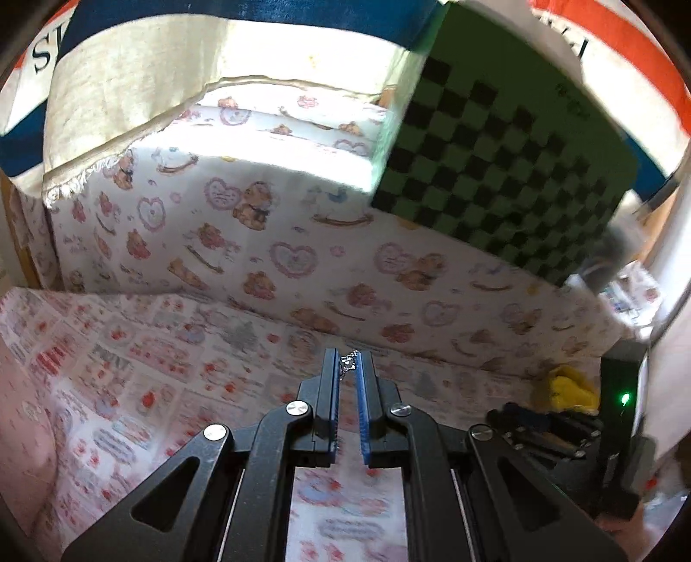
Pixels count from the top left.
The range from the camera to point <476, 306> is 210 mm.
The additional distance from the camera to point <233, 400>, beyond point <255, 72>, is 61 mm.
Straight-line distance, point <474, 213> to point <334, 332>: 160 mm.
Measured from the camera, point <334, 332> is 243 mm away.
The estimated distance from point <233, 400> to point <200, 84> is 196 mm.
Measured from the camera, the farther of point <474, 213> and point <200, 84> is point <474, 213>.
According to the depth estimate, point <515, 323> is 217 mm from the camera.
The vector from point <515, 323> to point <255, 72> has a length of 289 mm.
